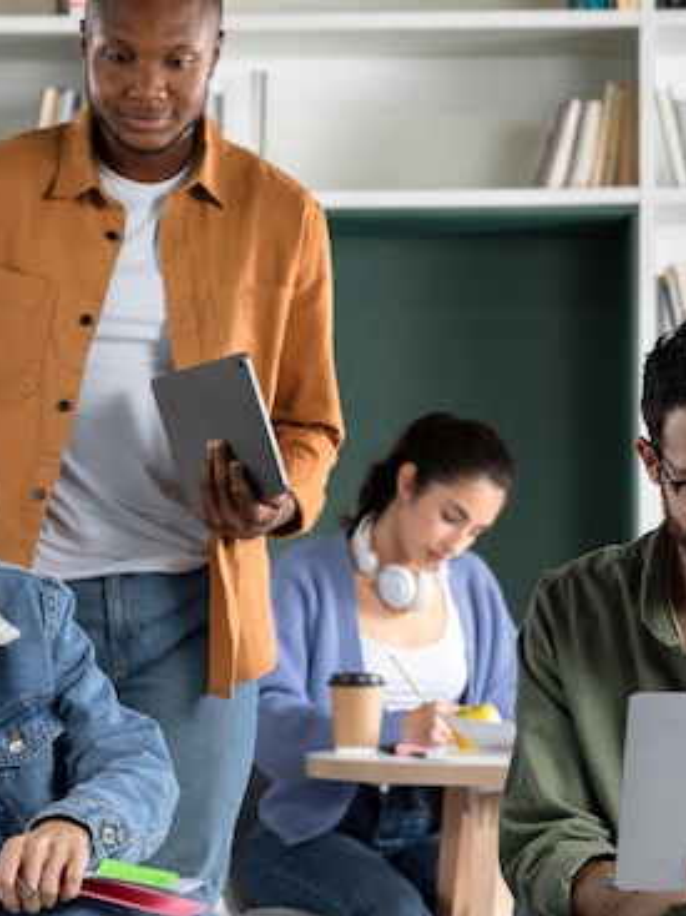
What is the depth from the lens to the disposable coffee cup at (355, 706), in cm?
332.2
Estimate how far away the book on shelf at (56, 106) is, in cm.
453.5
